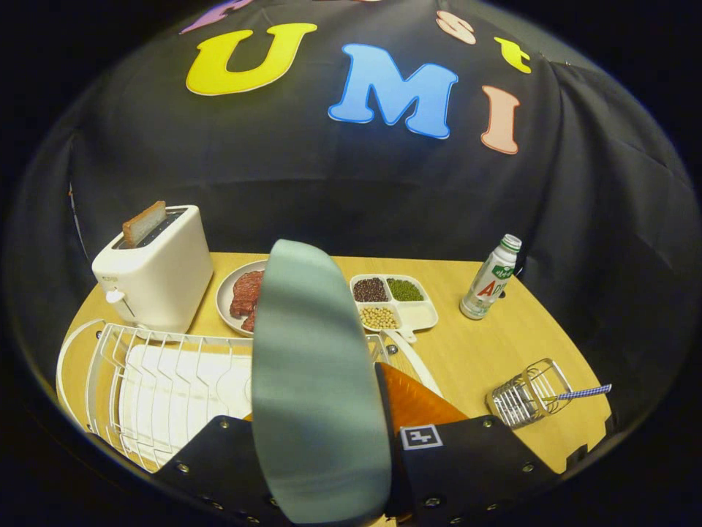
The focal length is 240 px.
Which one is deeper in the image, the spot at (x=392, y=290) or the spot at (x=484, y=195)? Answer in a sentence.
=> Comparing how far the spot at (x=484, y=195) and the spot at (x=392, y=290) are from the camera, the farther is the spot at (x=484, y=195).
What's the distance between the spot at (x=371, y=203) and the spot at (x=349, y=243)? I need it in centimeters. Answer in a sentence.
=> Going straight from the spot at (x=371, y=203) to the spot at (x=349, y=243) covers 14.5 centimetres.
Distance, the spot at (x=484, y=195) to the spot at (x=476, y=339)? I need it in centimeters. Answer in a sentence.
=> The straight-line distance between the spot at (x=484, y=195) and the spot at (x=476, y=339) is 55.7 centimetres.
